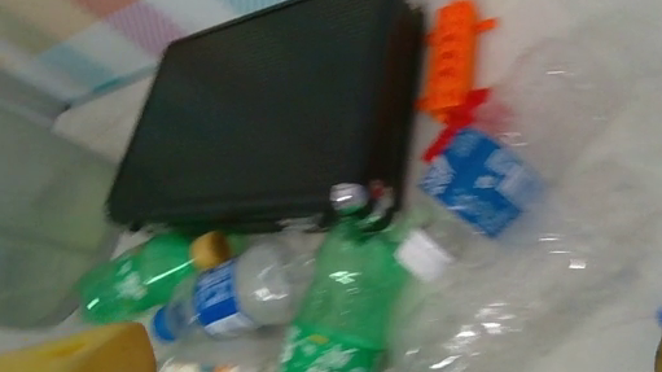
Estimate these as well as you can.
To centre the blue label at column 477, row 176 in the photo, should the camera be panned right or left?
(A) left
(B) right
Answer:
(B)
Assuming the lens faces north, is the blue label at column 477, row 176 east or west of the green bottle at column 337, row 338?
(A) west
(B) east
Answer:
(B)
